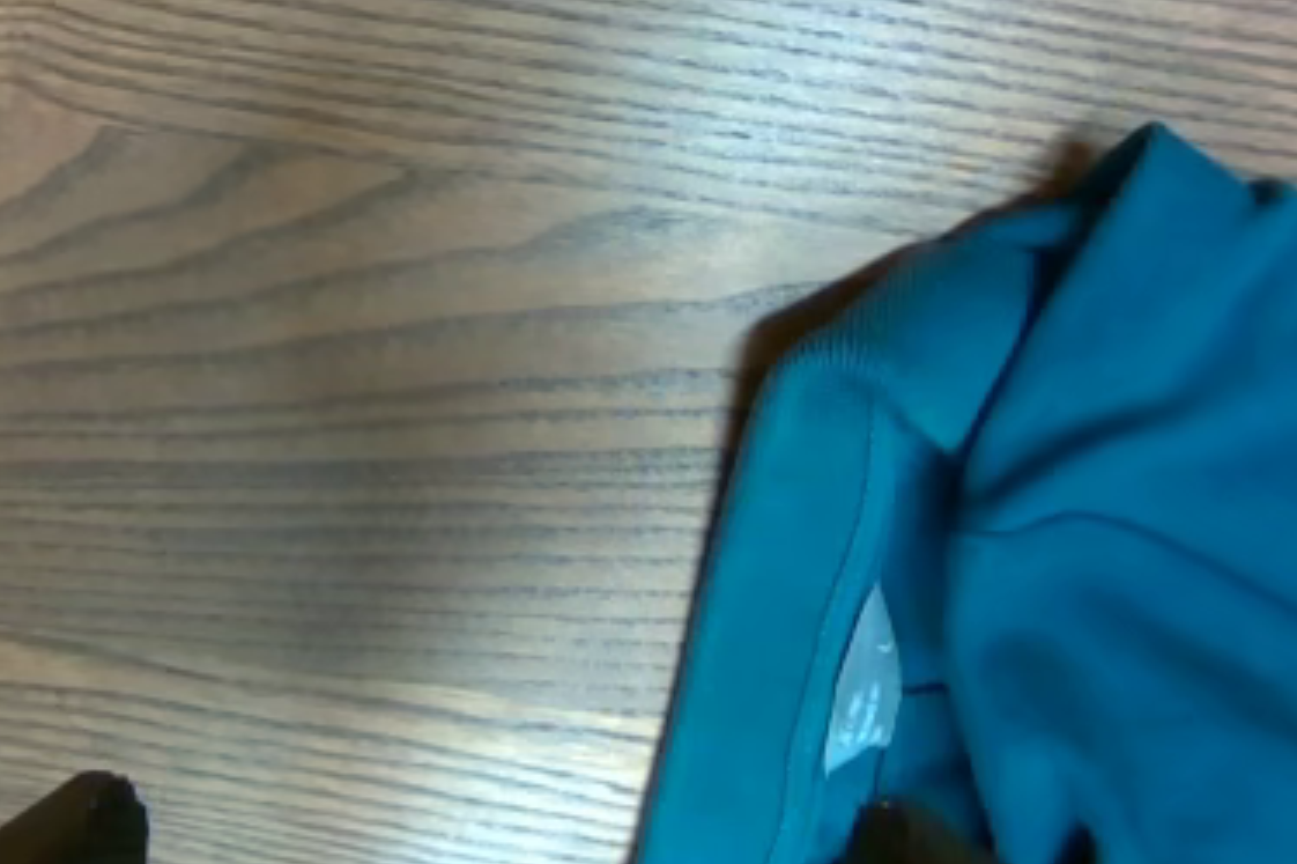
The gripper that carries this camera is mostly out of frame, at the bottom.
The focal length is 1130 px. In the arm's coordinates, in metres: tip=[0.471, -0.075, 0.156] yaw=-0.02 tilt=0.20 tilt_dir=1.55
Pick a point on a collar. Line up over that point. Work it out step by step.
Collar: pixel (806, 595)
Spot straight below the gripper: (499, 407)
Gap right in the picture ≈ 0.068 m
Gap up in the picture ≈ -0.039 m
Picture right, in the arm's axes = (cos(yaw), sin(yaw)) = (cos(-0.02), sin(-0.02)) = (1.000, -0.020)
Picture up, in the arm's axes = (-sin(yaw), cos(yaw)) = (0.020, 1.000)
Move = gap right * picture right + gap up * picture up = 0.068 * (1.000, -0.020) + (-0.039) * (0.020, 1.000) = (0.067, -0.040) m
Goal = tip + move = (0.471, -0.075) + (0.067, -0.040) = (0.538, -0.115) m
Length of the move = sqrt(0.067^2 + (-0.040)^2) = 0.078 m
Lined up to begin with (within 0.02 m)? 0.078 >= 0.02, so no
